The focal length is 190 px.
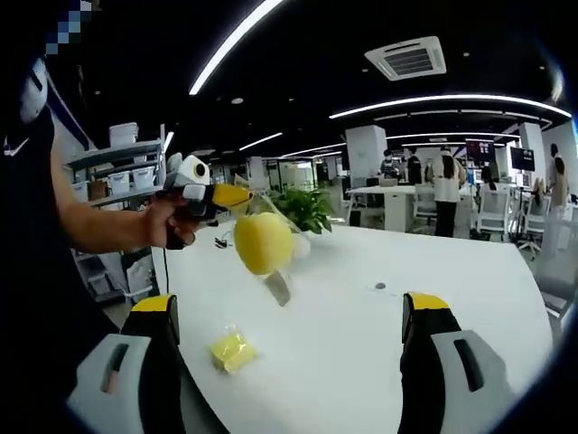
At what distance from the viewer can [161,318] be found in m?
0.067

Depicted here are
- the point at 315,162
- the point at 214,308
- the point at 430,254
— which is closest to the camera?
the point at 214,308

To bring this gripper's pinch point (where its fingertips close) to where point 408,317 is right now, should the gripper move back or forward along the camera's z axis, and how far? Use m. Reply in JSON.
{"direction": "back", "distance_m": 0.052}

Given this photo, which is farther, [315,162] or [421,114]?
[315,162]

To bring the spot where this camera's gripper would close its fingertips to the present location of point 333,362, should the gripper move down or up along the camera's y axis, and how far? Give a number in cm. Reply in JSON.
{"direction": "down", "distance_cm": 26.6}

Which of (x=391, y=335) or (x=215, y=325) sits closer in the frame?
(x=391, y=335)

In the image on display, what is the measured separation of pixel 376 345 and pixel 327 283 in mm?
324

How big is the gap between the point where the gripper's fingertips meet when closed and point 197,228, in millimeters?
239

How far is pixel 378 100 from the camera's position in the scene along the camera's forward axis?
3101mm

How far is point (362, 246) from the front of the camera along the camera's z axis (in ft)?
2.998

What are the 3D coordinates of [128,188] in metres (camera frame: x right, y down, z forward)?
(-1.868, -0.286, 1.597)

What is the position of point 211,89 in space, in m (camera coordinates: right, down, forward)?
(-1.299, -2.039, 2.473)

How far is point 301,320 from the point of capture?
468 millimetres

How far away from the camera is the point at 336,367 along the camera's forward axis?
293mm

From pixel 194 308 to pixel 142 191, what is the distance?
1.846 metres

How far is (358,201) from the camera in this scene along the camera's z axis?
4.007m

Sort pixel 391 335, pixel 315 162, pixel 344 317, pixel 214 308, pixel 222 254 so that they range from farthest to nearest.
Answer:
pixel 315 162
pixel 222 254
pixel 214 308
pixel 344 317
pixel 391 335

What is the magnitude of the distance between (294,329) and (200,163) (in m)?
0.451

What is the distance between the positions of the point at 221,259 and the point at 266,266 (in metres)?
0.846

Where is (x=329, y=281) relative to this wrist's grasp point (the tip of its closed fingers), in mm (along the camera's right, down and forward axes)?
(130, 193, 524)

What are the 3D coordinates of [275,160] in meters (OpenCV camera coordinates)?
(-0.451, -1.656, 5.817)

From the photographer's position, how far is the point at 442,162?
1.834 meters

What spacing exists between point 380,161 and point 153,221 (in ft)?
18.880

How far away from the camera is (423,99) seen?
247.2 centimetres

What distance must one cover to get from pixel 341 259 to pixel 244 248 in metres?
0.672

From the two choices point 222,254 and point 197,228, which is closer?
point 197,228

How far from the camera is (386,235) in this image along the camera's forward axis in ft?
3.275
